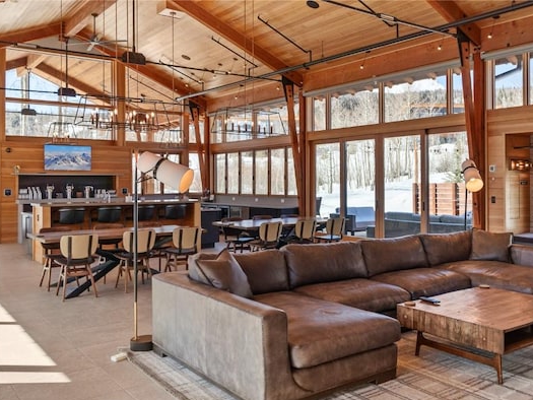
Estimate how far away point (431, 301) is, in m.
4.45
